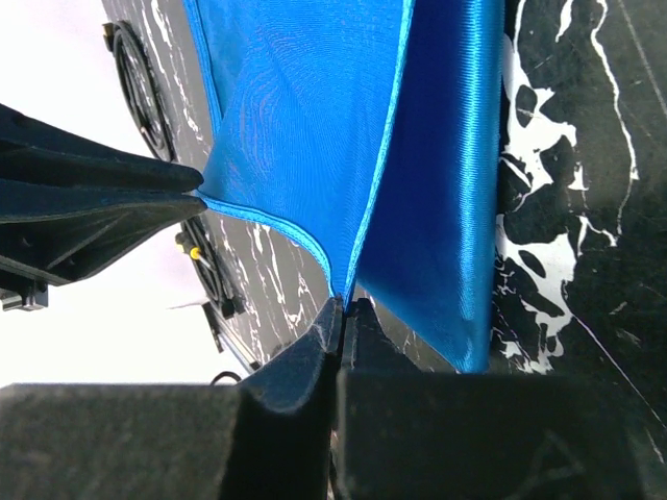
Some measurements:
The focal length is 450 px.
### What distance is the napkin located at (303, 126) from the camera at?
The depth is 196 millimetres.

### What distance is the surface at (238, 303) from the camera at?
The depth is 521 millimetres.

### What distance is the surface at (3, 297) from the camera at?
The depth is 226 millimetres.

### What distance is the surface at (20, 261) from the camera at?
The depth is 210 millimetres.

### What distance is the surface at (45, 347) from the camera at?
The depth is 631 millimetres.

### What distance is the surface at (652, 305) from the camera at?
The depth is 96 millimetres.

